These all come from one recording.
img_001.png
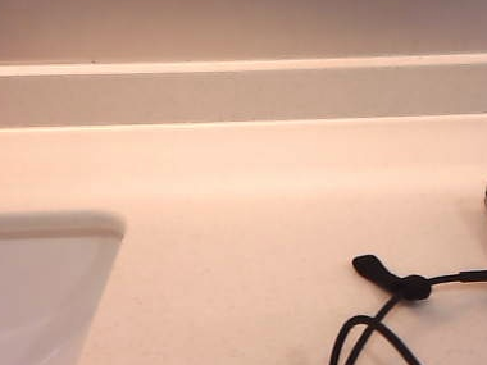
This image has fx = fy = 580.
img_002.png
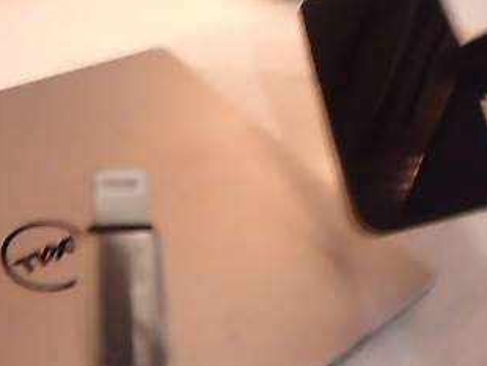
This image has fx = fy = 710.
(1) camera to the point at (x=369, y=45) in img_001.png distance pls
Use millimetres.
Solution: 503
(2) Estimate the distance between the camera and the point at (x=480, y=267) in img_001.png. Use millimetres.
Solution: 314
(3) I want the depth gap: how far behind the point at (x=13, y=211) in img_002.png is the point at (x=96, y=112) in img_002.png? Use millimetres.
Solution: 69
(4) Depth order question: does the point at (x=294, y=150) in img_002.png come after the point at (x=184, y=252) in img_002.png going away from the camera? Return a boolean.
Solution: true
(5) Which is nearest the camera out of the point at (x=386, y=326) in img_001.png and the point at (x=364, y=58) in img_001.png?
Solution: point at (x=386, y=326) in img_001.png
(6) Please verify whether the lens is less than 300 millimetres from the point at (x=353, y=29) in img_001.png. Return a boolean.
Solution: false
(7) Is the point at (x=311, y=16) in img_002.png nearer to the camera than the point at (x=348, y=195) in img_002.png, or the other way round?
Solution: point at (x=348, y=195) in img_002.png
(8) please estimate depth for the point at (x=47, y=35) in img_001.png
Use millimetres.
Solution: 506
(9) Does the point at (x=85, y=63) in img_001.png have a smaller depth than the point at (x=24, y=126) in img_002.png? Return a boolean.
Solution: false
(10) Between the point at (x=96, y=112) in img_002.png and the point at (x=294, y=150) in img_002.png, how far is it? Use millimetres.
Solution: 129
